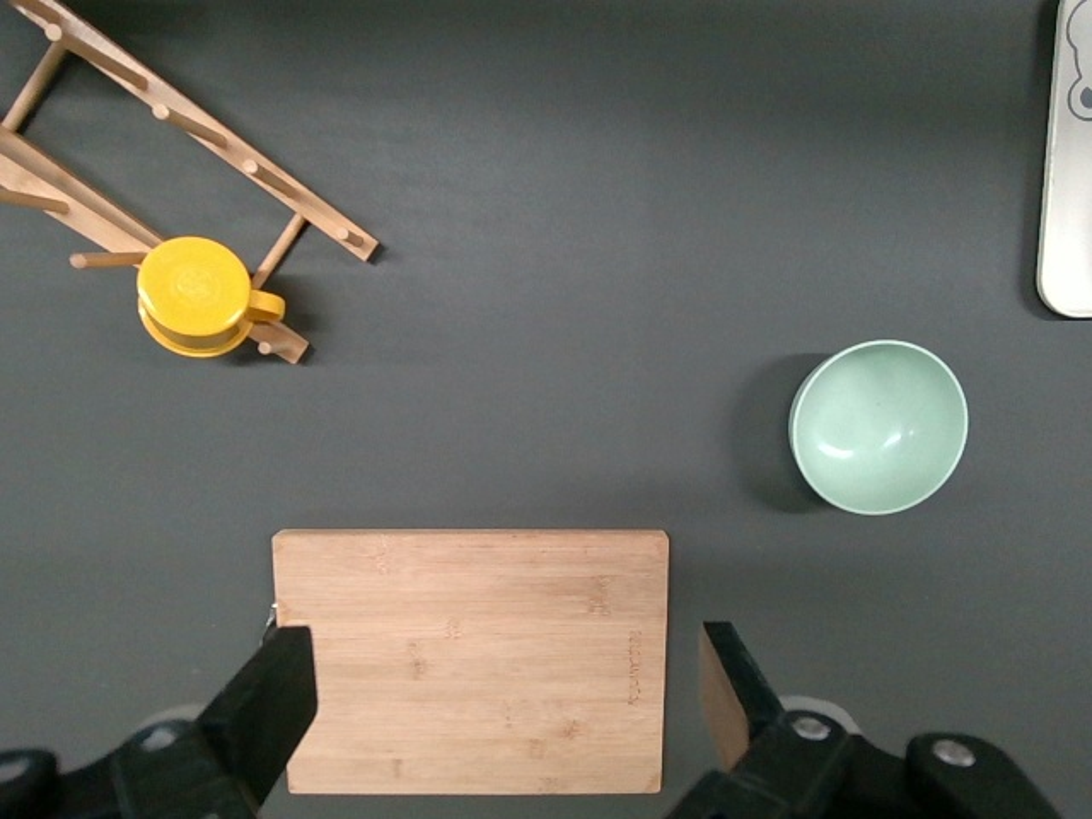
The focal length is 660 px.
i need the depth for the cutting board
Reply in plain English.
That's 0.566 m.
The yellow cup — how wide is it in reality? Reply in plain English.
roughly 0.086 m
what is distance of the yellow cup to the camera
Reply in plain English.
That's 0.433 m.
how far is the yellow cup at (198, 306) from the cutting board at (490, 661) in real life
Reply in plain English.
Estimated: 0.360 m.
